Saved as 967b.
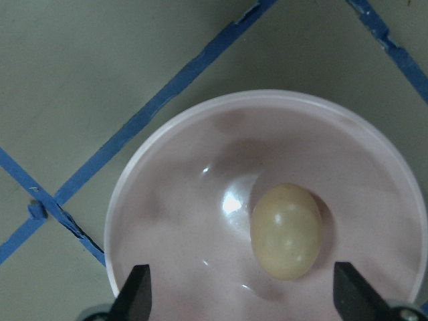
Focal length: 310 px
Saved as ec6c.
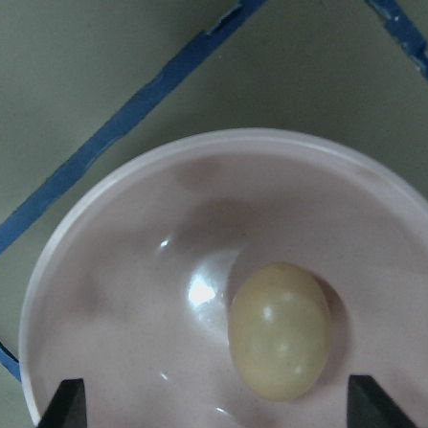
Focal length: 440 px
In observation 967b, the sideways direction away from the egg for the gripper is left.
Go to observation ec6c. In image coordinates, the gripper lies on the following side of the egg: left.
